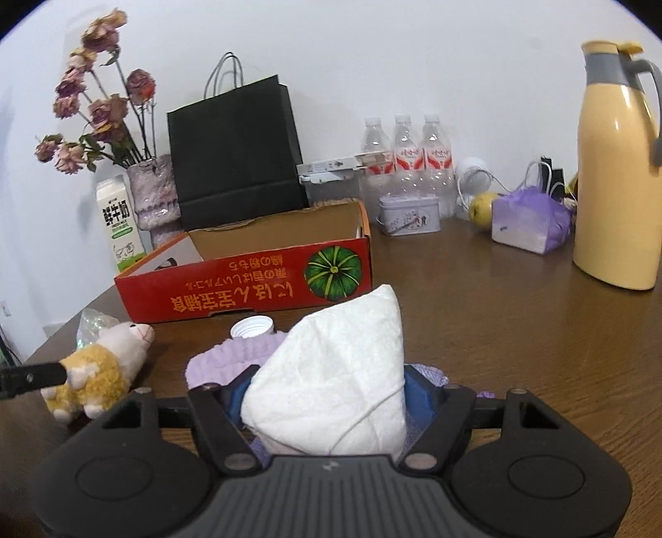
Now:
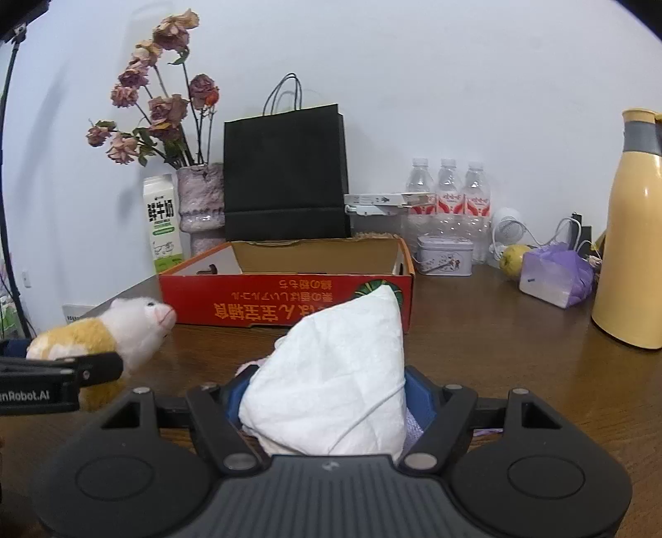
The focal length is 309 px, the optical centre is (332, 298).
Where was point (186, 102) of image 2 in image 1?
[126, 100]
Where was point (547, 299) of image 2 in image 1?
[523, 247]
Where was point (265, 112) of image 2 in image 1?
[207, 95]
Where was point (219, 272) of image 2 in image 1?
[178, 264]
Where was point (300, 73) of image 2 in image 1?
[236, 51]
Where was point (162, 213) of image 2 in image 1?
[118, 215]
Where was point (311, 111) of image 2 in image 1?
[251, 86]
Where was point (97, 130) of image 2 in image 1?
[44, 146]
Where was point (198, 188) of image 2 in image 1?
[150, 183]
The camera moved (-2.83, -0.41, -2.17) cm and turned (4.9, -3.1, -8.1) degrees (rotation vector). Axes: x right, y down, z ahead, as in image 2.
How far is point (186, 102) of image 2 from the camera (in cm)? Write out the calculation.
In image 1: (126, 100)
Lens distortion: too large to triangulate
Depth by eye: about 46.9 cm
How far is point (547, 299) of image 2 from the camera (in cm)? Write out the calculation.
In image 1: (523, 247)
Lens distortion: too large to triangulate
Depth by eye: about 40.3 cm
